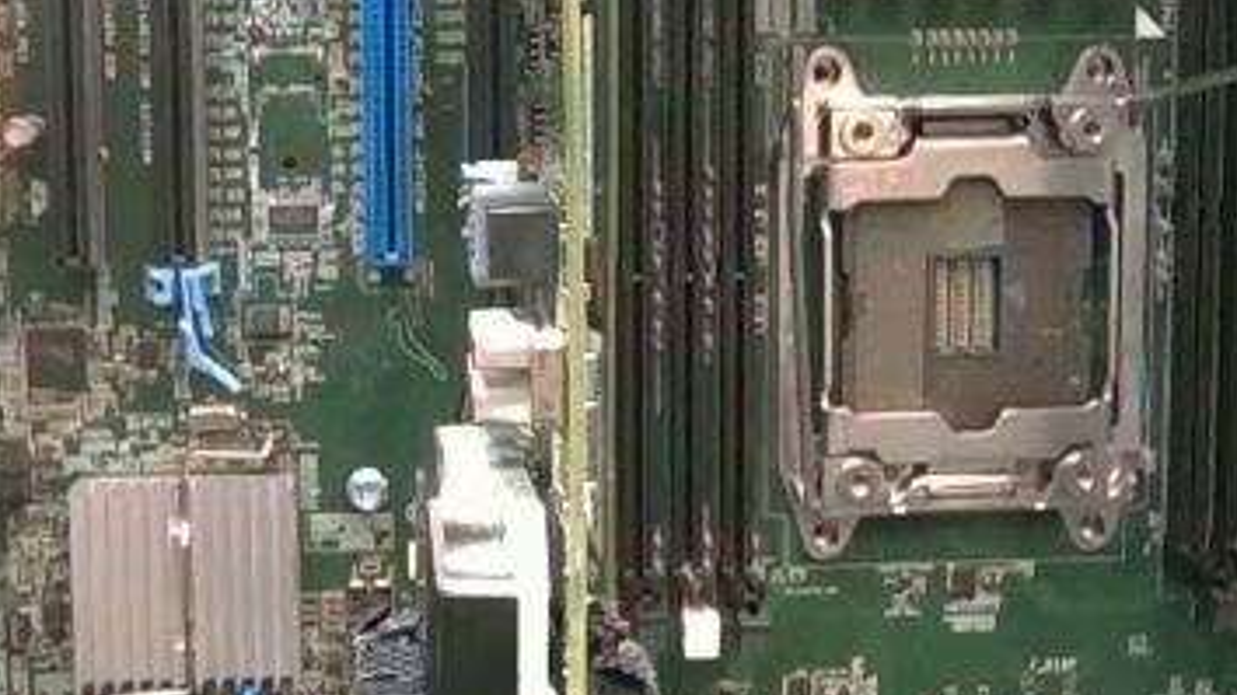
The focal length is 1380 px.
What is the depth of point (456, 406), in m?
0.277
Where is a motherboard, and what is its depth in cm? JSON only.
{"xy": [204, 162], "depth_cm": 27.1}
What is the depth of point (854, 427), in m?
0.275
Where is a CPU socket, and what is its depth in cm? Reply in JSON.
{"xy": [959, 232], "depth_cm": 27.5}
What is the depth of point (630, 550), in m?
0.276
